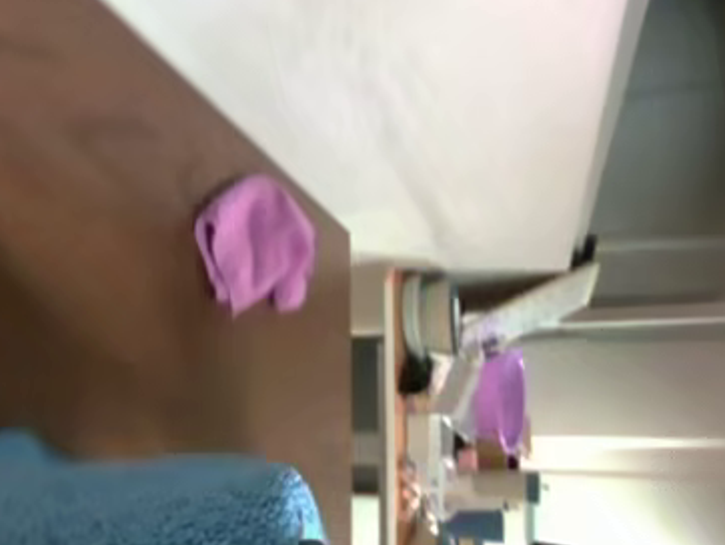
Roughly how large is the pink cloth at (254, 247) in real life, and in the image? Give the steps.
Physical span ≈ 12.4 cm
Edge pixels: (251, 177), (257, 301)
Apparent span = √((257 - 251)² + (301 - 177)²) = 124 px
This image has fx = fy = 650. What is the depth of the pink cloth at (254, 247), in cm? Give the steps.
Depth = focal length × physical span / apparent span = 650 × 12.4 / 124 = 65.0 cm
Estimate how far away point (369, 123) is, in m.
0.718
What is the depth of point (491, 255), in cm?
132.1
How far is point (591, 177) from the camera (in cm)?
93.3
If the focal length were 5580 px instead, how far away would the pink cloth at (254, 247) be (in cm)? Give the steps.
Depth = focal length × physical span / apparent span = 5580 × 12.4 / 124 = 558.0 cm
